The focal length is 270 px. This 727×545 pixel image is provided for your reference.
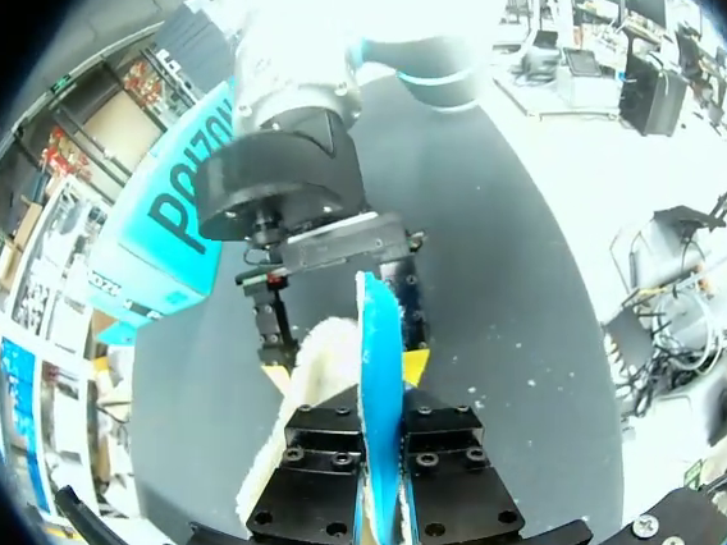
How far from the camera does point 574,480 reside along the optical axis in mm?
97

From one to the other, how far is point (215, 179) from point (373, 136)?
0.910 feet

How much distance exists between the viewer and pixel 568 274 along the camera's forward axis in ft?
0.539

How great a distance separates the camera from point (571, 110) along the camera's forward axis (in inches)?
41.61

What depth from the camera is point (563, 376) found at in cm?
13.6

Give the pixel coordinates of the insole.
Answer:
[375,358]

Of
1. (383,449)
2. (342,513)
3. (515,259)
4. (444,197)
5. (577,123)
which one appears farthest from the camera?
(577,123)

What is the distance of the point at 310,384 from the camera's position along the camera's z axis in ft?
0.521

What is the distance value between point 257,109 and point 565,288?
0.245m

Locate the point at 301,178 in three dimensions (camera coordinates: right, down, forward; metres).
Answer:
(-0.026, -0.038, 0.103)

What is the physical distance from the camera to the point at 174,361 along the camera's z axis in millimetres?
290

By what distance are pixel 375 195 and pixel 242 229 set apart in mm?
172

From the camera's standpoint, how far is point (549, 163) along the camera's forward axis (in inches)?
40.66

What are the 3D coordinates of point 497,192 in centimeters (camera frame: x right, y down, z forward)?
(12.1, -7.6, 22.0)

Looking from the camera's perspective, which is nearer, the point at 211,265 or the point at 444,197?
the point at 444,197

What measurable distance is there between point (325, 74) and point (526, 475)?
28.8 centimetres

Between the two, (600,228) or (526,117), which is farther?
(526,117)

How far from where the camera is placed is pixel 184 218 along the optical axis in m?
0.295
